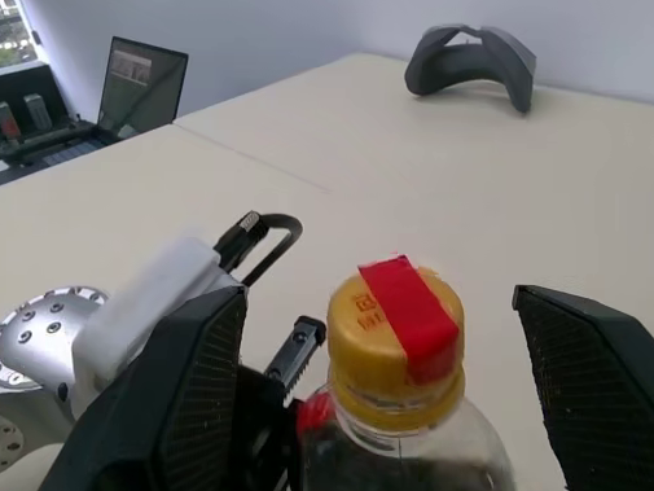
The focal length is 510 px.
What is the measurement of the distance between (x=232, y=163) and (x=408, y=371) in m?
0.51

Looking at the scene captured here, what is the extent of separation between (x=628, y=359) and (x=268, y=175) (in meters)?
0.49

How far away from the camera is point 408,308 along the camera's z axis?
0.319 ft

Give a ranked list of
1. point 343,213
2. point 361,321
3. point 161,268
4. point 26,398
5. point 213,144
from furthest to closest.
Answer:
point 213,144
point 343,213
point 26,398
point 161,268
point 361,321

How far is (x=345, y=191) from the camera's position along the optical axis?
497mm

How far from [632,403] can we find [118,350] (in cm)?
11.4

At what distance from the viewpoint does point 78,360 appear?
13.5cm

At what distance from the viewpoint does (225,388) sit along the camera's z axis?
8.5 cm

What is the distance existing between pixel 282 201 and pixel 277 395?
0.33m

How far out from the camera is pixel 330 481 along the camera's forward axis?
11.9 cm

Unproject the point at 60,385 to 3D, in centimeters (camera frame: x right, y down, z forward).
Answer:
(-10.3, 5.4, 19.7)

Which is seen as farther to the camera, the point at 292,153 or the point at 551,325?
the point at 292,153

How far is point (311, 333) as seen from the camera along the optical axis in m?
0.21

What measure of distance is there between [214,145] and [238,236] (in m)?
0.48

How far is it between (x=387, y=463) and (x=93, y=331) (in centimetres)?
8.1

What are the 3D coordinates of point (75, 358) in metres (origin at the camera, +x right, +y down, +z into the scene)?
(-0.066, 0.030, 0.135)

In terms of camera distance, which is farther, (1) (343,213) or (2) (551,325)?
(1) (343,213)

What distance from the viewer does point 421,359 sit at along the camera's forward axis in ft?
0.30

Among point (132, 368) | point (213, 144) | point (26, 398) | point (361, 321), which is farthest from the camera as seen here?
point (213, 144)

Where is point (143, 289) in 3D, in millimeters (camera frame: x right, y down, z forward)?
(-51, 12, 141)

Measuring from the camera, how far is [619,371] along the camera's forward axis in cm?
6.9

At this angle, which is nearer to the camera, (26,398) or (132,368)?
(132,368)

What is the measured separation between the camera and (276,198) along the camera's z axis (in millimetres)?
500
